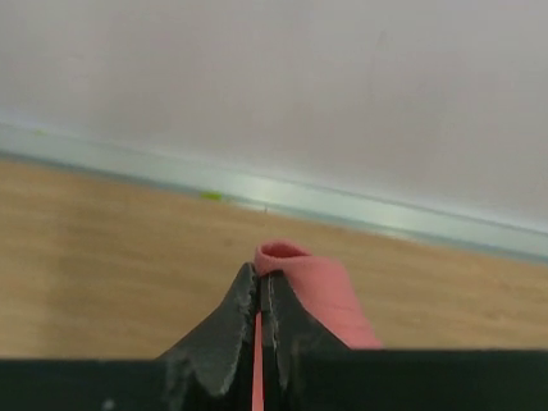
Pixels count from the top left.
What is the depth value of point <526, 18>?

23.6 centimeters

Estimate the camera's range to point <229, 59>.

29.9 centimeters

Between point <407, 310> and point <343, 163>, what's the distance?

13.3 centimeters

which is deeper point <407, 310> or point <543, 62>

point <407, 310>

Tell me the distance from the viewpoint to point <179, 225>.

40.3 centimeters

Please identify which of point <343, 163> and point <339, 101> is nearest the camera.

point <339, 101>

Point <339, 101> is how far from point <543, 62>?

11.6 centimeters

